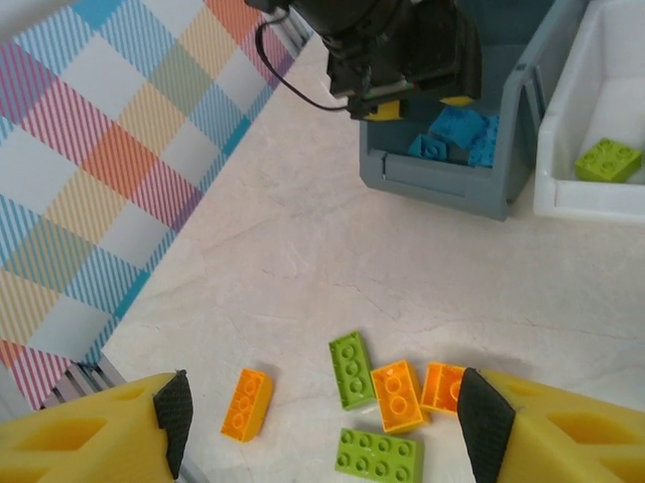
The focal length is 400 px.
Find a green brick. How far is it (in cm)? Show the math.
Pixel: (350, 359)
Edge pixels: (345, 336), (360, 404)
Span in the image = sqrt((360 - 345)^2 + (404 - 336)^2) = 70 px
True span ≈ 6.3 cm
Depth = focal length * true span / span in the image = 400 * 6.3 / 70 = 36.0 cm
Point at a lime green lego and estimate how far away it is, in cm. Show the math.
Pixel: (370, 457)
Edge pixels: (337, 450), (423, 465)
Span in the image = sqrt((423 - 337)^2 + (465 - 450)^2) = 87 px
True span ≈ 6.6 cm
Depth = focal length * true span / span in the image = 400 * 6.6 / 87 = 30.3 cm
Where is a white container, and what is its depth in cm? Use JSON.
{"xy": [599, 96], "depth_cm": 35.7}
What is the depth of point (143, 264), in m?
0.68
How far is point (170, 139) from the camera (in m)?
0.67
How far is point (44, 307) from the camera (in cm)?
58.3
